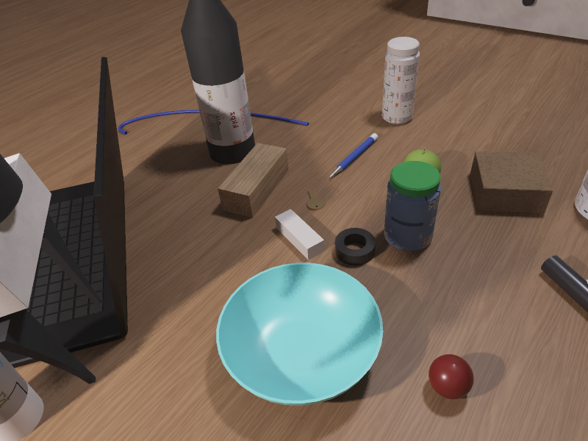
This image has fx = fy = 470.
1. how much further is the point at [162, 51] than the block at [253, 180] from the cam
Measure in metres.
The point at [162, 51] sits 0.54 meters further back.
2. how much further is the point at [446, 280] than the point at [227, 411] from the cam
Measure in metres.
The point at [446, 280] sits 0.11 meters further back.
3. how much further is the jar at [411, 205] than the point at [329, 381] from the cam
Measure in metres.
The jar at [411, 205] sits 0.09 meters further back.
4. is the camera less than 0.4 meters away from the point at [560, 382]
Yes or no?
no
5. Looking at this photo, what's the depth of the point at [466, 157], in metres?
Maybe 0.83 meters.
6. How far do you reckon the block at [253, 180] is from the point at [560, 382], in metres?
That's roughly 0.49 meters.
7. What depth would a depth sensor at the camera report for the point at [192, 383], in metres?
About 0.54 meters.
